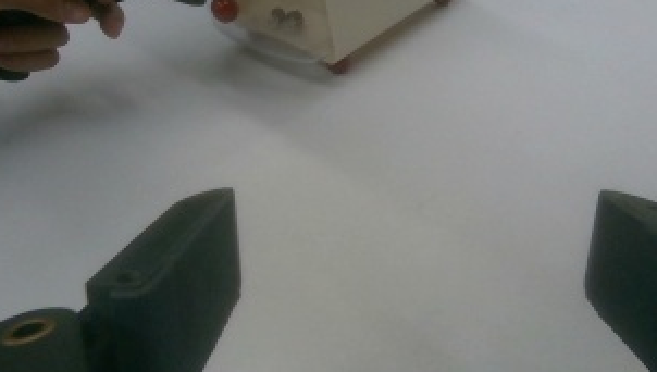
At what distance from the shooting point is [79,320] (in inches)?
2.67

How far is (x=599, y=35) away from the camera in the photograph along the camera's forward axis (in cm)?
30.9

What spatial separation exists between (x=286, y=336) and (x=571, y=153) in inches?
6.58

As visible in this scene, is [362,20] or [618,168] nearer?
[618,168]

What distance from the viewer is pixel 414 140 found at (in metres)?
0.265

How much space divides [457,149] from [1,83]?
0.377 metres

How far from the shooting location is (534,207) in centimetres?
21.4

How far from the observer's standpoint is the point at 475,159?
0.244 m

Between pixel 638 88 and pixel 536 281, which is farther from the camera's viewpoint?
pixel 638 88

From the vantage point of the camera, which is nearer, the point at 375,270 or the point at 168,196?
the point at 375,270

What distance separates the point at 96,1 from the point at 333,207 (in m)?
0.210

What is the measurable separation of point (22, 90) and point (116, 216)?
0.203 metres

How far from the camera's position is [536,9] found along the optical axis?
34.9cm

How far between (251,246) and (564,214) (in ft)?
0.483

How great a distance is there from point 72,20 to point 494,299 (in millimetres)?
287

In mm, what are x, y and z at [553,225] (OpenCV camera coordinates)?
(102, 18, 205)

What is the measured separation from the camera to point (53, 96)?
14.85 inches

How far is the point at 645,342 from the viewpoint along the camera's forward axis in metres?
0.080

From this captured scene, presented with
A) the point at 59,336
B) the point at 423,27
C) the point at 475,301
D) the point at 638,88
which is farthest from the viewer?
the point at 423,27

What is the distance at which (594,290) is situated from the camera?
0.095 metres

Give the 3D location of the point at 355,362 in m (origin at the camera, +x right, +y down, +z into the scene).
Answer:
(0.011, 0.067, 0.179)

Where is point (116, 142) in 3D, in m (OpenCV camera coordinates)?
(-0.136, -0.028, 0.317)

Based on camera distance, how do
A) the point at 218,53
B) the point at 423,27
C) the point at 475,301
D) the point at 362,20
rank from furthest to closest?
the point at 218,53, the point at 423,27, the point at 362,20, the point at 475,301
